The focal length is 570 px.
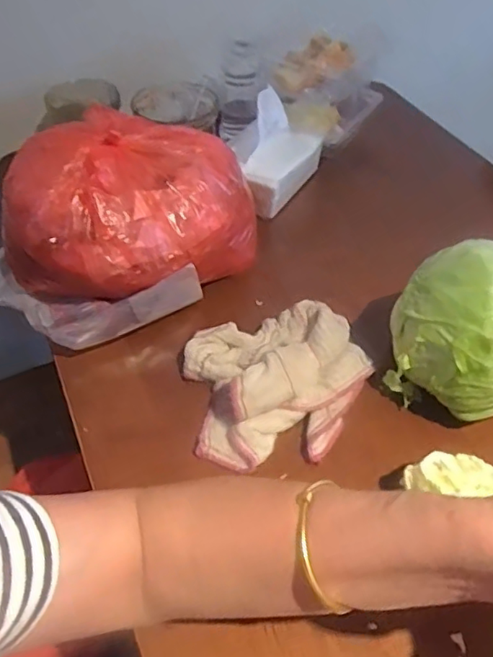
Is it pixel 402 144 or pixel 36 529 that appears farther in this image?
pixel 402 144

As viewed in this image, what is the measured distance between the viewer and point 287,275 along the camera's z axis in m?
0.71

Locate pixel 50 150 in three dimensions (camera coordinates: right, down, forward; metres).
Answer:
(-0.177, -0.160, 0.512)

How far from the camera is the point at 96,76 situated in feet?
2.30

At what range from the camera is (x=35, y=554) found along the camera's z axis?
0.28 metres

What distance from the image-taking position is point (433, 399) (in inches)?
19.10

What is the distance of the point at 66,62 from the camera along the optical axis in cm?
65.7

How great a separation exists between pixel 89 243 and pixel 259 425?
0.21 m

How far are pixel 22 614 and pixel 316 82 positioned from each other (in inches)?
24.12

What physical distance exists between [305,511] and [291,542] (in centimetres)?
1.6

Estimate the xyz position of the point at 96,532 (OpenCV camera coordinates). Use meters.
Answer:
(-0.082, 0.112, 0.314)

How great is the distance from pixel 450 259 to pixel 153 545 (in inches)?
11.89

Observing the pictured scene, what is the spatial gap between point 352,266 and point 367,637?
0.48 metres

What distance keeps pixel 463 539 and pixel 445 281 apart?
0.25 m

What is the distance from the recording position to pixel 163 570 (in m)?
0.31

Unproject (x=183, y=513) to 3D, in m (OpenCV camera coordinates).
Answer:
(-0.035, 0.102, 0.316)

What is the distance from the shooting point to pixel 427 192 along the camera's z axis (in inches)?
33.42

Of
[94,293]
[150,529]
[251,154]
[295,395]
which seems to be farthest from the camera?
[251,154]

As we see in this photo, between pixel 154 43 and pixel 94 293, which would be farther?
pixel 154 43

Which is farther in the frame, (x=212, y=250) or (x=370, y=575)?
(x=212, y=250)

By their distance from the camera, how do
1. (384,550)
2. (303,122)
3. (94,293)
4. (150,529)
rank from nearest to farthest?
1. (384,550)
2. (150,529)
3. (94,293)
4. (303,122)

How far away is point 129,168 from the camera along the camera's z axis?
0.52 m

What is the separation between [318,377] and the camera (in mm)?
485
